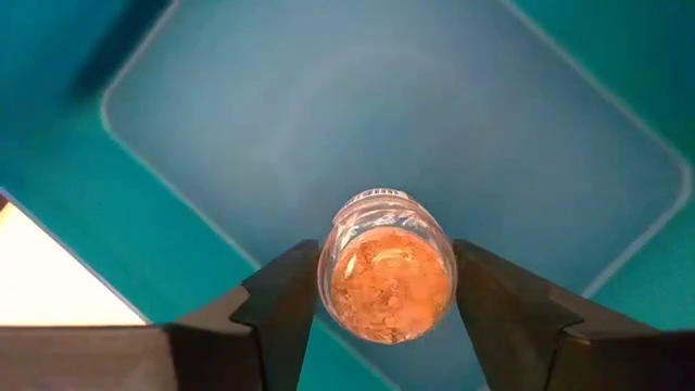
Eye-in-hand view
Question: How should I move, left or right, to get my gripper in line with the blue tray at pixel (270, 129)?
Answer: left

Question: Camera distance of the blue tray at pixel (270, 129)?
Answer: 0.165 m

Question: how much up/down does the arm need to go, in the end effector's frame, to face the blue tray at pixel (270, 129) straight on
Answer: up 0.029 m

